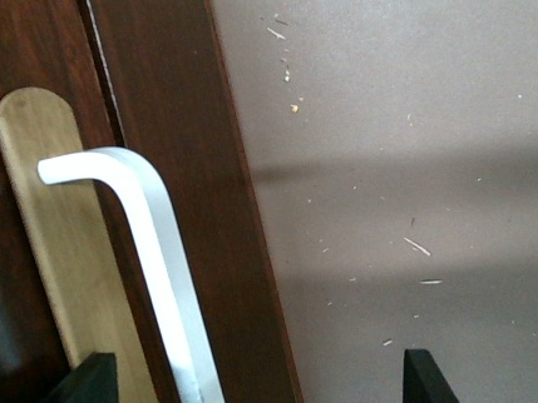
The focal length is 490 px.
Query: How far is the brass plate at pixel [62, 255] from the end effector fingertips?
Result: 7.4 cm.
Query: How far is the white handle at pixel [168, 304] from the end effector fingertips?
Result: 4.8 cm.
